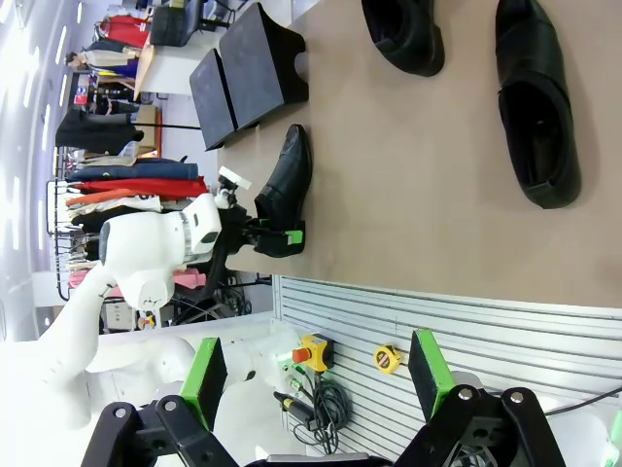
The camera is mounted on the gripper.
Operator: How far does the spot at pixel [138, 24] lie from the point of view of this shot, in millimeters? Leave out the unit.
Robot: 3356
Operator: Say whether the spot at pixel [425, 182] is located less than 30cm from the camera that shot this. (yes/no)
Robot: no
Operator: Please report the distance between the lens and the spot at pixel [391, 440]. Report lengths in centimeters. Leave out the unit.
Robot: 73.9
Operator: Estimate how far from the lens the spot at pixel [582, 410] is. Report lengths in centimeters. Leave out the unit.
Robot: 37.5
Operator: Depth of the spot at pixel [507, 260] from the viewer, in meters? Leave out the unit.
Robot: 0.391
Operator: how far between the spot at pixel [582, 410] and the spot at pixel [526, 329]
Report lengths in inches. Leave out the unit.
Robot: 6.8
